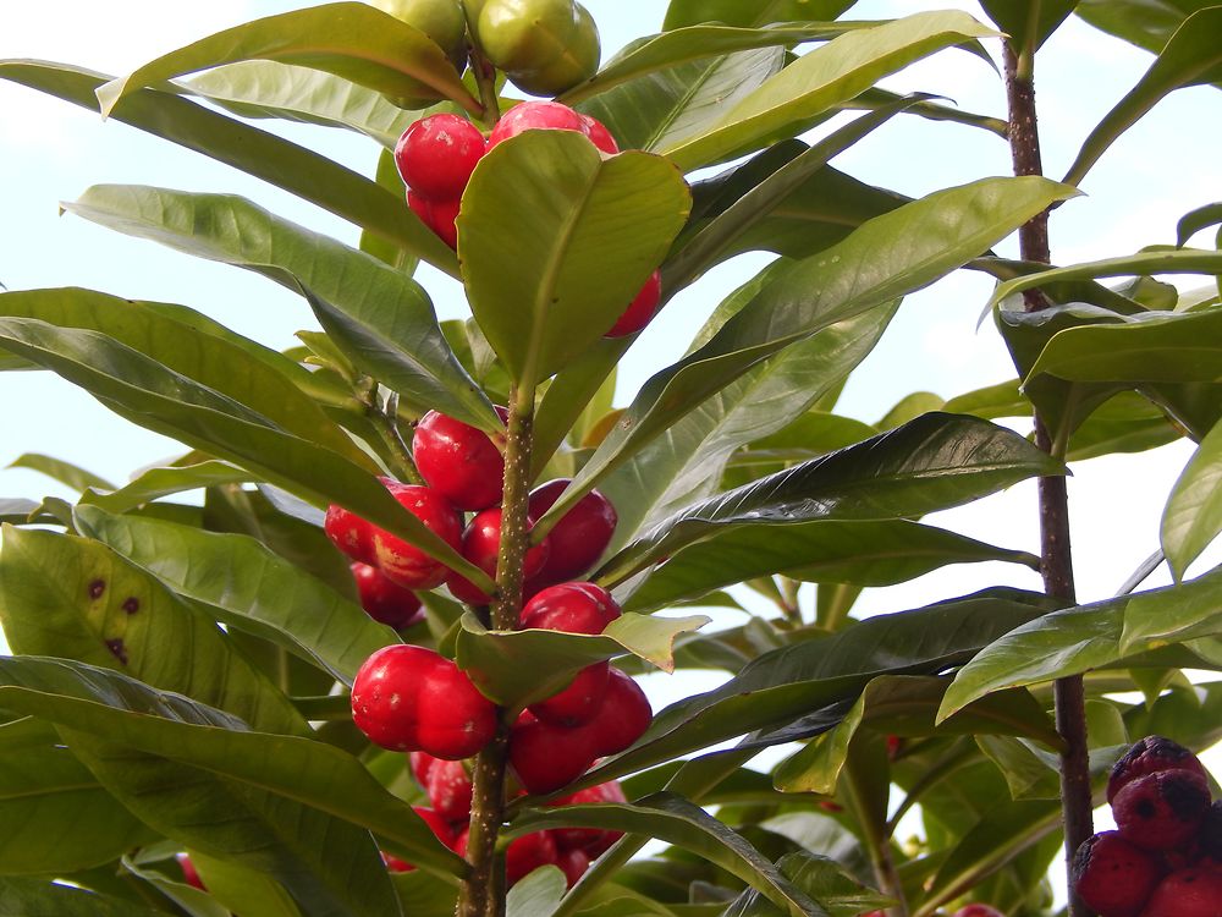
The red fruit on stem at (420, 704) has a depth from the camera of 610 millimeters.
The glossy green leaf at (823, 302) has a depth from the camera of 627 millimeters.
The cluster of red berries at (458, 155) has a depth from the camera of 613 millimeters.
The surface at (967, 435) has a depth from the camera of 658 millimeters.
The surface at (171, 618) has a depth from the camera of 648 millimeters.
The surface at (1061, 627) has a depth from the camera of 595 millimeters.
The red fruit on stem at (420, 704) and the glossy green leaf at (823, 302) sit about 165 millimeters from each other.
